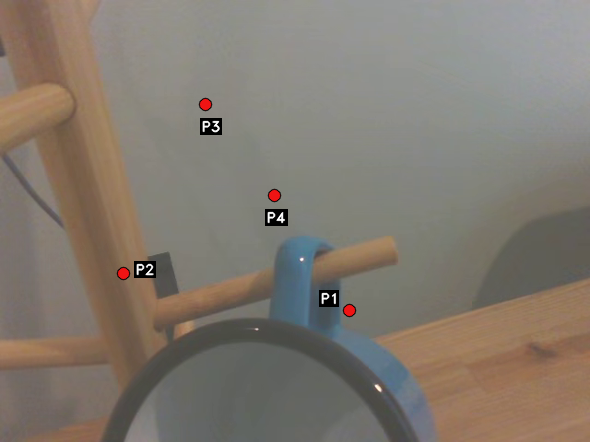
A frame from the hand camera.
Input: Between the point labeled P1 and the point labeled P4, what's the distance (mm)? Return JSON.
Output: {"answer_mm": 242}
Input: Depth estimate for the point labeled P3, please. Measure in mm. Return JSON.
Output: {"answer_mm": 627}
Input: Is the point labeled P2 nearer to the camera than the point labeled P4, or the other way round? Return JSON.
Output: {"answer": "point labeled P2"}
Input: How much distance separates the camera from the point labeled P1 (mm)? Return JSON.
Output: {"answer_mm": 851}
